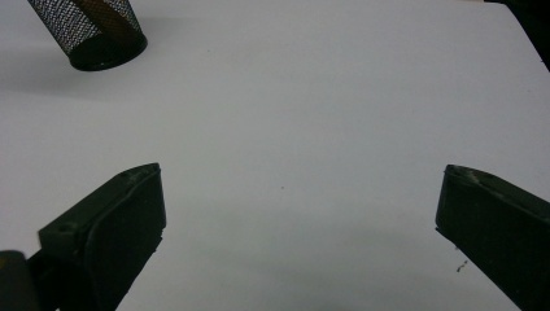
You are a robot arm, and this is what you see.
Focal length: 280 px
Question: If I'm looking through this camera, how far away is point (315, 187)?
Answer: 16.8 centimetres

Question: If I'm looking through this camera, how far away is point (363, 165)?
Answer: 17.6 centimetres

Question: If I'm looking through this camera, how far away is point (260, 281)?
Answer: 13.5 centimetres

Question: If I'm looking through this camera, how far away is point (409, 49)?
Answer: 26.0 centimetres

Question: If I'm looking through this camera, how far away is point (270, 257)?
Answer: 14.3 centimetres

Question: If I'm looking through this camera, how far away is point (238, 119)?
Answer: 21.5 centimetres

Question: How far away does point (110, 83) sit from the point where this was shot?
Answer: 26.8 centimetres

